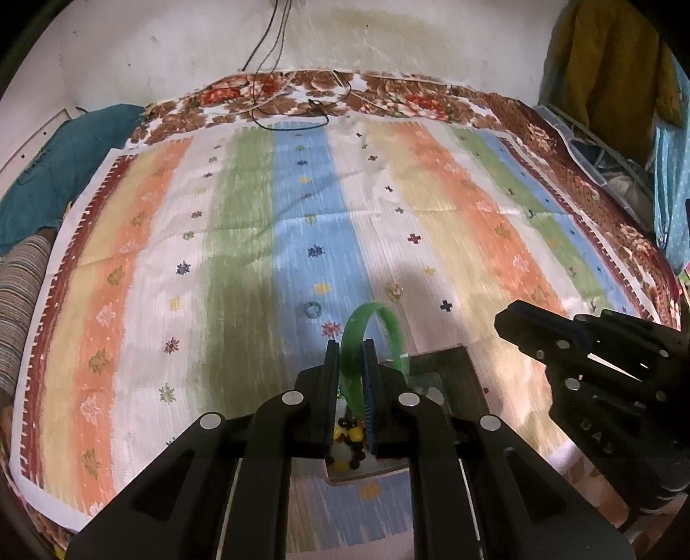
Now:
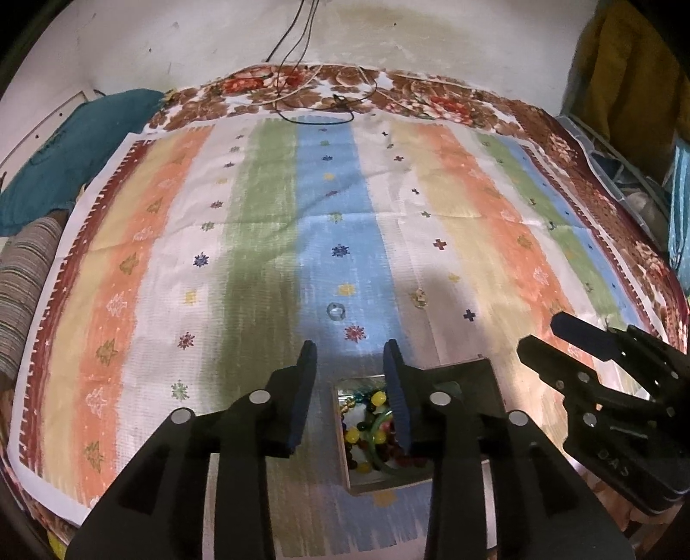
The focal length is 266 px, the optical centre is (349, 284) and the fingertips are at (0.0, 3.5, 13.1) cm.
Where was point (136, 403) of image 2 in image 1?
[128, 409]
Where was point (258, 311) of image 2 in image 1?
[238, 314]
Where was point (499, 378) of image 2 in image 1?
[479, 368]
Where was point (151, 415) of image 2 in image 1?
[143, 420]
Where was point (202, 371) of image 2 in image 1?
[188, 374]
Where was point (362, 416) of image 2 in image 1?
[343, 412]
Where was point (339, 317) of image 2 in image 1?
[316, 315]
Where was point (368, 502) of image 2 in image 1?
[354, 496]
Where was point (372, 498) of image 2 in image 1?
[358, 491]
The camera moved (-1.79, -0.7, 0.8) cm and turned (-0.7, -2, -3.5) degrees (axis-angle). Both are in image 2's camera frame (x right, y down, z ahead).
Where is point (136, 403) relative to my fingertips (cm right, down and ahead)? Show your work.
Same point in image 1: (128, 409)
Lens distortion: significant, but it mostly cancels in the depth
Corrected for the turn = (128, 409) rotated by (0.7, 2, 3.5) degrees = (138, 389)
Disparity in y = 389 - 403 = -14 px
Pixels from centre = 389 - 284 = 105 px
Depth = (focal length * move down - pixels from centre * move ahead) / disparity = (266 * (-0.7) - 105 * 0.8) / (-14) = (-186.2 - 84) / (-14) = -270.2 / (-14) = 19.3 cm
Right of the camera ~ -22.8 cm
Down from the camera ~ 12.8 cm
From the fingertips = (right, down, depth) - fingertips = (-22.8, 12.8, 19.3) - (0.0, 3.5, 13.1) = (-22.8, 9.3, 6.2) cm
Is that point where the fingertips would close? no
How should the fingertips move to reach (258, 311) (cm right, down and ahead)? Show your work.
Same point in image 1: (238, 314)
Lens distortion: too large to triangulate
Estimated depth ~ 28.3 cm
Right of the camera ~ -10.2 cm
Down from the camera ~ 3.0 cm
From the fingertips = (right, down, depth) - fingertips = (-10.2, 3.0, 28.3) - (0.0, 3.5, 13.1) = (-10.2, -0.5, 15.2) cm
Is that point where the fingertips would close? no
